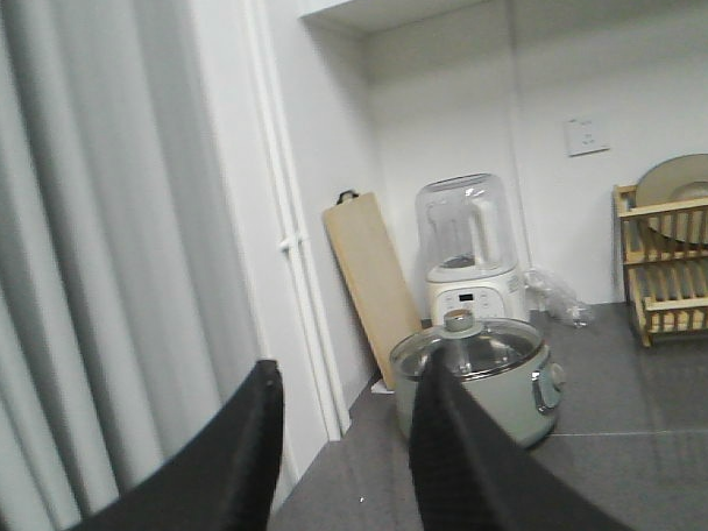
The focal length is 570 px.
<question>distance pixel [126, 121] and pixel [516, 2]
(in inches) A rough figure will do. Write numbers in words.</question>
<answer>Thirty-nine inches</answer>
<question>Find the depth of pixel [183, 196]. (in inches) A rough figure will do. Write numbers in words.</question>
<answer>Twenty-nine inches</answer>
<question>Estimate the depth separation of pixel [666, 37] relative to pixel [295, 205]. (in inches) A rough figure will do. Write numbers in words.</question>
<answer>Ten inches</answer>
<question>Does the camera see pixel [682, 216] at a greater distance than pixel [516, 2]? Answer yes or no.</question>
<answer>No</answer>
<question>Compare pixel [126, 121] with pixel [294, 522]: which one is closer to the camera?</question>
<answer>Pixel [126, 121]</answer>
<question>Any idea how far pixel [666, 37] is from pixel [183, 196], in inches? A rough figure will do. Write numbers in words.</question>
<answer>Forty-two inches</answer>
